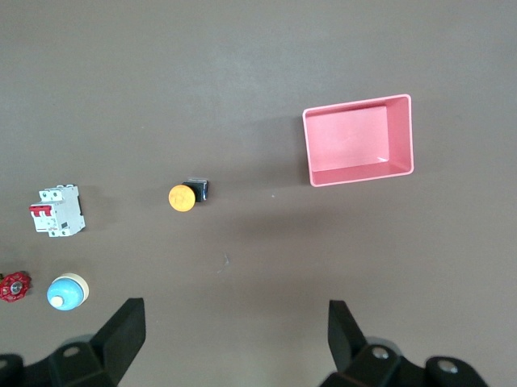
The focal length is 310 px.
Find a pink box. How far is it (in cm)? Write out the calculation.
Location: (359, 140)
Edges: (307, 148), (411, 133)
Size in the image = √((411 - 307)² + (148 - 133)²) = 105 px
Physical size ≈ 15.0 cm
Distance = focal length × physical size / size in the image = 310 × 15.0 / 105 = 44.3 cm
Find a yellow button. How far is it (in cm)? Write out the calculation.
Location: (182, 197)
Edges: (169, 198), (195, 198)
Size in the image = 195 - 169 = 26 px
Physical size ≈ 3.7 cm
Distance = focal length × physical size / size in the image = 310 × 3.7 / 26 = 44.1 cm
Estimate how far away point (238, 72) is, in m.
0.475
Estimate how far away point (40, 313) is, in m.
0.586
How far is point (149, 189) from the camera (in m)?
0.523
